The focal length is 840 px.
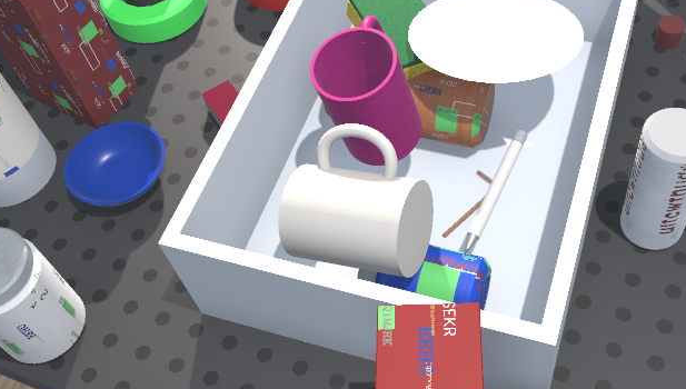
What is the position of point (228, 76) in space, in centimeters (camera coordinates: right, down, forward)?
(-12.0, -12.5, 89.2)

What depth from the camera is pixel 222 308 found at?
27.96 inches

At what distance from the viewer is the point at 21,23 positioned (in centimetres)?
76.7

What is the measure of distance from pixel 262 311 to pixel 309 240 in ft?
0.295

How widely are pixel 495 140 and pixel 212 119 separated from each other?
28.6 centimetres

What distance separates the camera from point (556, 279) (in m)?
0.577

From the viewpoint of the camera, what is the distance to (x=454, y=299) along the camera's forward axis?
644 millimetres

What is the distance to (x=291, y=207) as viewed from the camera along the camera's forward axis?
63.2 centimetres

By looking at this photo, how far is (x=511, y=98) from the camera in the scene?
32.29 inches

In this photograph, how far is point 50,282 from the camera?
2.252 ft

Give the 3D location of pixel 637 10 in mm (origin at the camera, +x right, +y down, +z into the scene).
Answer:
(309, -193, 866)

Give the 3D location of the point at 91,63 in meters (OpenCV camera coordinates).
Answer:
(-0.243, -0.127, 0.828)

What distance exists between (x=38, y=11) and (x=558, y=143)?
0.483 meters

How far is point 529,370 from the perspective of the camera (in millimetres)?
599

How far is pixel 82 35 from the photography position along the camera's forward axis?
31.61 inches

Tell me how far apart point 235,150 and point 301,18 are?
6.04 inches
